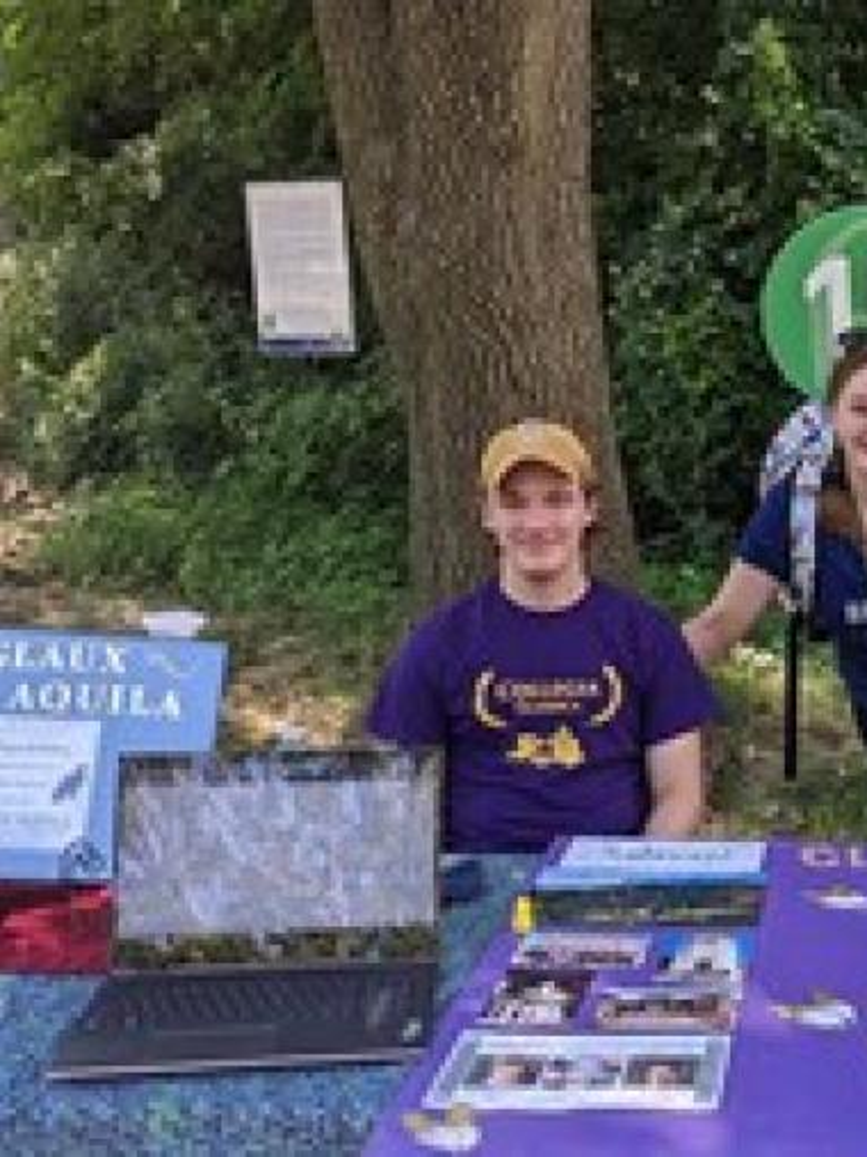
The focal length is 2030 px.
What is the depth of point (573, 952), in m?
2.60
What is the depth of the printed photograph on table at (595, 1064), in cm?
221.9
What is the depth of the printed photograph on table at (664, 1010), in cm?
238.7
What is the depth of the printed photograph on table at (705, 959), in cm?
256.6
